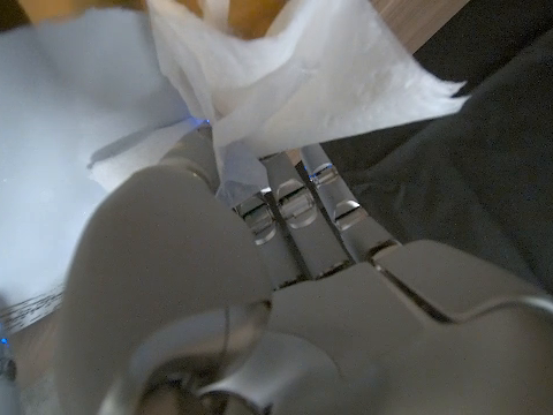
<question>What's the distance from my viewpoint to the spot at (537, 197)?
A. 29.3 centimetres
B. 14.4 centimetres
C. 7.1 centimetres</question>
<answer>A.</answer>
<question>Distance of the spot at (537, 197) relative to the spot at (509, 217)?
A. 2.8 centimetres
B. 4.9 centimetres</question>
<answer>A.</answer>
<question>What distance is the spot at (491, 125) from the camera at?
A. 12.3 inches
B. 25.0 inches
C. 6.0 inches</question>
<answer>A.</answer>
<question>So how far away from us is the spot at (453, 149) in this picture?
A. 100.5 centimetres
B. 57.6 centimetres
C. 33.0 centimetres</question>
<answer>C.</answer>
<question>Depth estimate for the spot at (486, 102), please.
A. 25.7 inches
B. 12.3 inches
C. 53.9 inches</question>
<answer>B.</answer>
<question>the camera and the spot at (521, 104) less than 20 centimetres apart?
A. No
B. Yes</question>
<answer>A.</answer>
